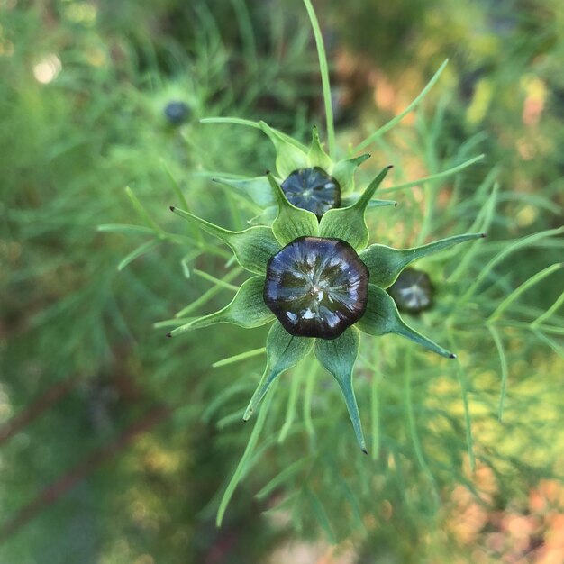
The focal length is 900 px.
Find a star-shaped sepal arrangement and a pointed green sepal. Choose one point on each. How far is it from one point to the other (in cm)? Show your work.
Star-shaped sepal arrangement: at (317, 288), depth ~ 9.0 cm
Pointed green sepal: at (342, 371), depth ~ 9.1 cm
Difference across the image ~ 0.9 cm
Depth difference = 9.1 - 9.0 = 0.1 cm
Distance = sqrt(difference across the image**2 + depth difference**2) = sqrt(0.9**2 + 0.1**2) = 0.9 cm
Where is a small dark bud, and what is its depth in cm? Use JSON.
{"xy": [312, 190], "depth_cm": 10.1}
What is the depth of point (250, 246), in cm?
9.3
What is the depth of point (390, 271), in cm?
9.1
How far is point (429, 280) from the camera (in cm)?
12.1
